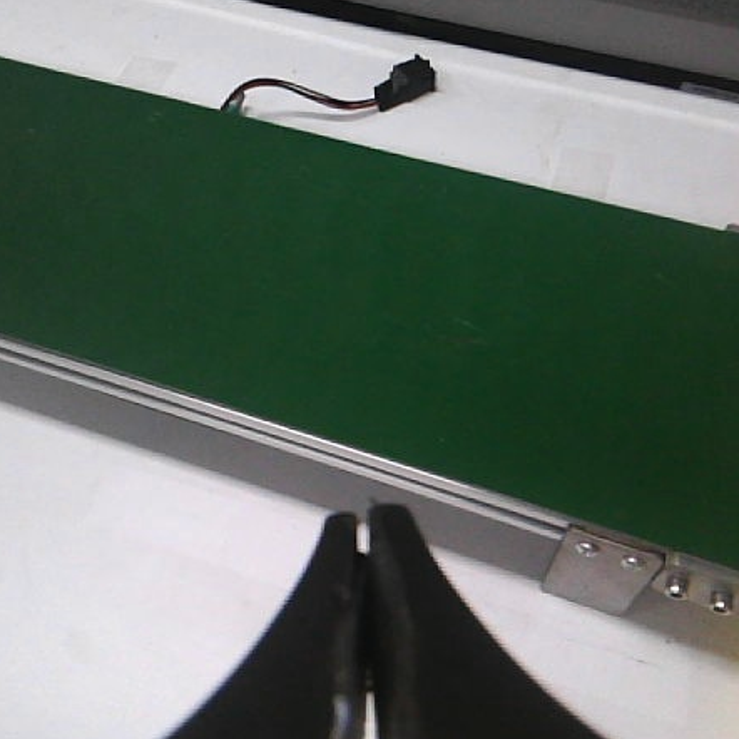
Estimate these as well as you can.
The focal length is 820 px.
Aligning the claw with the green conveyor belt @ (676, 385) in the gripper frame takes 11.5 cm to the right and 5.2 cm down.
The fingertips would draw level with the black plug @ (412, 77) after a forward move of 42.8 cm.
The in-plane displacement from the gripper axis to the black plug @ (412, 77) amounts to 2.5 cm to the right and 5.0 cm up.
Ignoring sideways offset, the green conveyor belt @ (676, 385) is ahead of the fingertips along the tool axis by 19.2 cm.
